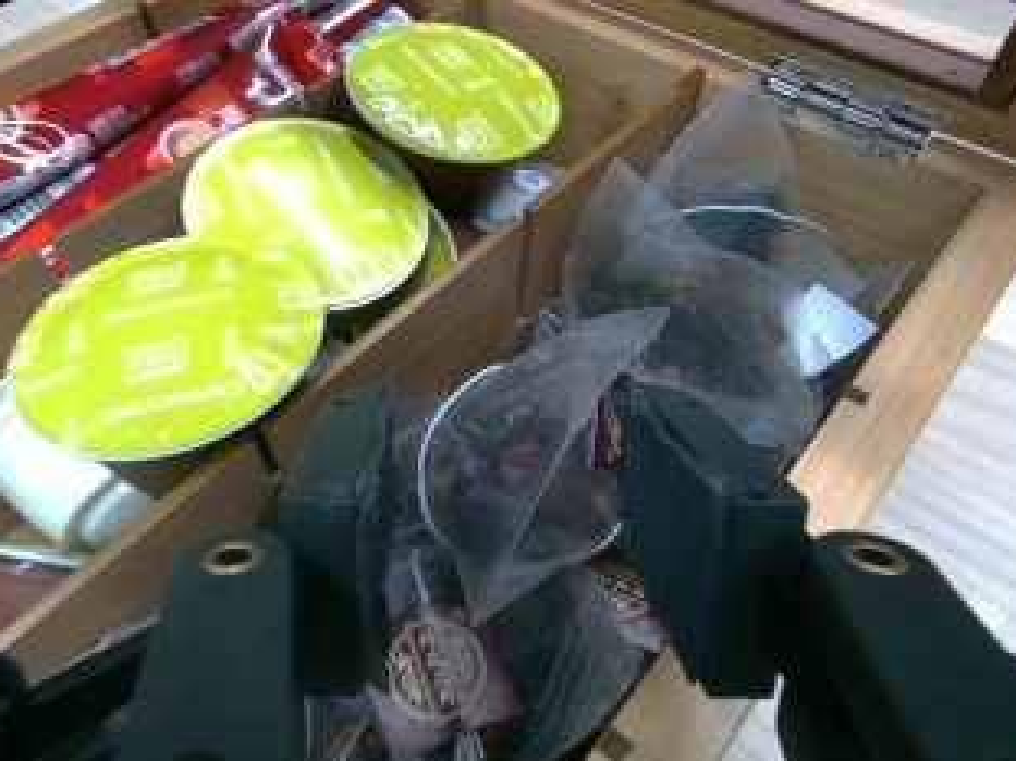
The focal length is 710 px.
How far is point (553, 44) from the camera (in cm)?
19.5
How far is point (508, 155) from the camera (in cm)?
16.3
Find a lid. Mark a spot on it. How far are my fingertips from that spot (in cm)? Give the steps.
Where the fingertips would meet: pixel (502, 432), depth ≈ 11.2 cm
Lid: pixel (164, 347), depth ≈ 11.7 cm
Forward = object depth − fingertip depth = 11.7 − 11.2 = 0.5 cm
Right of the fingertips ≈ -5.5 cm
Down from the fingertips ≈ -1.4 cm
Total distance = √(forward² + right² + down²) = √(0.5² + (-5.5)² + (-1.4)²) = 5.7 cm
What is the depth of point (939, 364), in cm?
11.9
